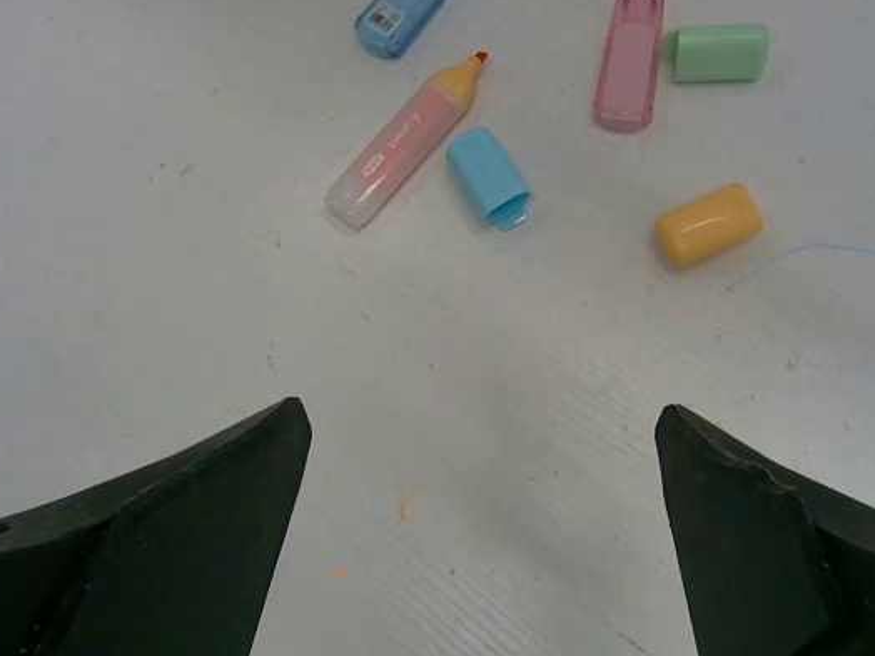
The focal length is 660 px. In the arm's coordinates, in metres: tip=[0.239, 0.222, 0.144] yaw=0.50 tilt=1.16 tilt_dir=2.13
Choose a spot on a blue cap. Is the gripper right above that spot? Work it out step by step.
Blue cap: pixel (495, 186)
Spot straight below the gripper: (532, 468)
Offset right in the picture ≈ -0.014 m
Offset up in the picture ≈ 0.118 m
Picture right, in the arm's axes = (cos(yaw), sin(yaw)) = (cos(0.50), sin(0.50)) = (0.878, 0.479)
Picture up, in the arm's axes = (-sin(yaw), cos(yaw)) = (-0.479, 0.878)
Move = offset right × picture right + offset up × picture up = -0.014 × (0.878, 0.479) + 0.118 × (-0.479, 0.878) = (-0.069, 0.097) m
Target = tip + move = (0.239, 0.222) + (-0.069, 0.097) = (0.170, 0.319) m
Length of the move = √((-0.069)² + 0.097²) = 0.119 m
Lined up (within 0.02 m)? 0.119 ≥ 0.02, so no
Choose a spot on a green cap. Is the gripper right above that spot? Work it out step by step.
Green cap: pixel (702, 52)
Spot straight below the gripper: (532, 468)
Offset right in the picture ≈ 0.076 m
Offset up in the picture ≈ 0.177 m
Picture right, in the arm's axes = (cos(yaw), sin(yaw)) = (cos(0.50), sin(0.50)) = (0.878, 0.479)
Picture up, in the arm's axes = (-sin(yaw), cos(yaw)) = (-0.479, 0.878)
Move = offset right × picture right + offset up × picture up = 0.076 × (0.878, 0.479) + 0.177 × (-0.479, 0.878) = (-0.018, 0.192) m
Target = tip + move = (0.239, 0.222) + (-0.018, 0.192) = (0.221, 0.414) m
Length of the move = √((-0.018)² + 0.192²) = 0.193 m
Lined up (within 0.02 m)? 0.193 ≥ 0.02, so no
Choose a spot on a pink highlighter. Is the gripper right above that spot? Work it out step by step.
Pink highlighter: pixel (625, 102)
Spot straight below the gripper: (532, 468)
Offset right in the picture ≈ 0.043 m
Offset up in the picture ≈ 0.158 m
Picture right, in the arm's axes = (cos(yaw), sin(yaw)) = (cos(0.50), sin(0.50)) = (0.878, 0.479)
Picture up, in the arm's axes = (-sin(yaw), cos(yaw)) = (-0.479, 0.878)
Move = offset right × picture right + offset up × picture up = 0.043 × (0.878, 0.479) + 0.158 × (-0.479, 0.878) = (-0.038, 0.159) m
Target = tip + move = (0.239, 0.222) + (-0.038, 0.159) = (0.201, 0.381) m
Length of the move = √((-0.038)² + 0.159²) = 0.163 m
Lined up (within 0.02 m)? 0.163 ≥ 0.02, so no
